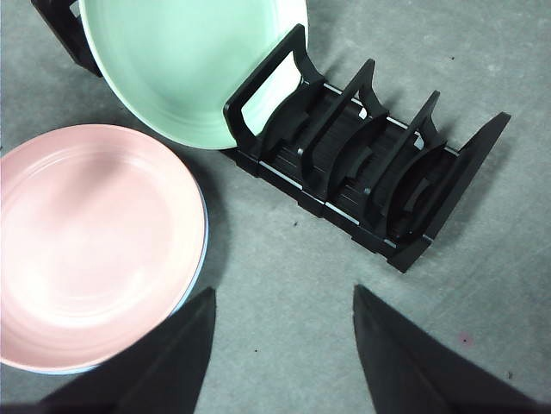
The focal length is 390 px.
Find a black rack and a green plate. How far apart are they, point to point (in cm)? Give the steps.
Black rack: at (355, 187), depth ≈ 33.8 cm
Green plate: at (173, 58), depth ≈ 31.4 cm
Offset in the image plane ≈ 18.3 cm
Depth offset = 33.8 − 31.4 = 2.4 cm
Distance = √(offset in the image plane² + depth offset²) = √(18.3² + 2.4²) = 18.5 cm
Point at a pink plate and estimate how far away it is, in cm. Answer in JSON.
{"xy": [104, 223], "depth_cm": 34.3}
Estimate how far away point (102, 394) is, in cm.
6.9
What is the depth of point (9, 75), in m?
0.42
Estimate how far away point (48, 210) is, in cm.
34.2
